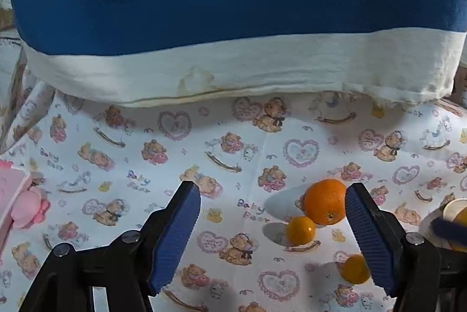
Width-wise, the small orange @ (300, 230) comes in at 2.9 centimetres.
The small orange @ (300, 230) is at a depth of 22.6 centimetres.
